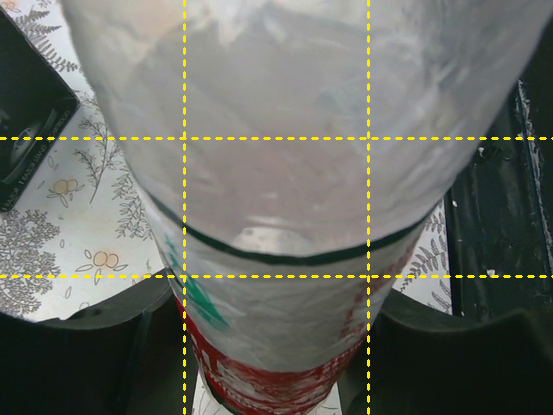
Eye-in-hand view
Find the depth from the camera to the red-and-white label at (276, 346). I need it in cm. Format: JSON {"estimate_cm": 7}
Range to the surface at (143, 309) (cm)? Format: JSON {"estimate_cm": 8}
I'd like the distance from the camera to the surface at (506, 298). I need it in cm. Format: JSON {"estimate_cm": 22}
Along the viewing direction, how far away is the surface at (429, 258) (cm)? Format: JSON {"estimate_cm": 23}
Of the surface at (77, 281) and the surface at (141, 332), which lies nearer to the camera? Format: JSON {"estimate": "surface at (141, 332)"}
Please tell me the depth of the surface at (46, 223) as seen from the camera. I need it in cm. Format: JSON {"estimate_cm": 23}
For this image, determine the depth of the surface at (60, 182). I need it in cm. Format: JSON {"estimate_cm": 24}
